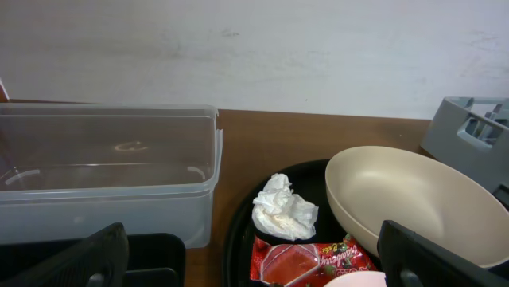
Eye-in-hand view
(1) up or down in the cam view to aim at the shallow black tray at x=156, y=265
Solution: down
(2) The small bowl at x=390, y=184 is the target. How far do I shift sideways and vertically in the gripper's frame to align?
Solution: right 20.3 cm / down 15.6 cm
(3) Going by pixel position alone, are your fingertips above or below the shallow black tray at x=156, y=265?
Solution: above
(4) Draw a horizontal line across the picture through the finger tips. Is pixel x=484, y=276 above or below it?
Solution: below
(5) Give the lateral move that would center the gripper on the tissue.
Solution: right 3.2 cm
